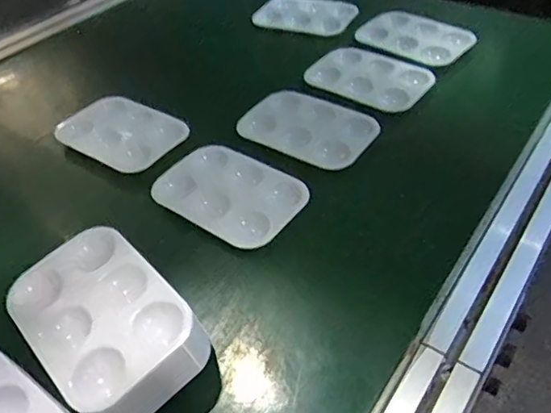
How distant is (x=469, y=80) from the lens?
0.75 meters

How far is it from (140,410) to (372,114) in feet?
1.10

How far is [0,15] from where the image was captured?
4.635 feet

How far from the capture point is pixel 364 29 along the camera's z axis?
0.64 metres

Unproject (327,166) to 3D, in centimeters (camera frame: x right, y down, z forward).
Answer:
(4.6, -3.5, 46.7)

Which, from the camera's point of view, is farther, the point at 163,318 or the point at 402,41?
the point at 402,41

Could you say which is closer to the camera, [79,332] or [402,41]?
[79,332]

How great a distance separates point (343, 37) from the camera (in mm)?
659

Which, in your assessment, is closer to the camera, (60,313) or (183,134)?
(60,313)

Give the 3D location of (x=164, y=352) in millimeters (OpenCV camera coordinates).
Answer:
(-68, 89, 322)

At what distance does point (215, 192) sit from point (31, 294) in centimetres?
16.6

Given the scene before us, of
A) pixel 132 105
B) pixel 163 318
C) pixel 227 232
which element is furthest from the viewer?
pixel 132 105

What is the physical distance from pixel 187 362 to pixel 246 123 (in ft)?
0.84

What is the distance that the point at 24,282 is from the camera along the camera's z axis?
0.36 metres

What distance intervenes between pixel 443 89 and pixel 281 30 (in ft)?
0.96

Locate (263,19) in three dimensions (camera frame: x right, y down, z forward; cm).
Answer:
(-1.6, -24.7, 69.8)

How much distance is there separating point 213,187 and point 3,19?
49.76 inches

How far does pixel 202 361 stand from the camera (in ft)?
1.18

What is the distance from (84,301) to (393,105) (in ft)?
1.12

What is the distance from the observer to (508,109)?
70.9 centimetres

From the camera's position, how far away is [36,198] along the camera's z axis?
1.895 ft

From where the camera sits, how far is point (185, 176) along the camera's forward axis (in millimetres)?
464

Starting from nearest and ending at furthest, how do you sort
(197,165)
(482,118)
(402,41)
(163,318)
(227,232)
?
1. (163,318)
2. (227,232)
3. (197,165)
4. (402,41)
5. (482,118)
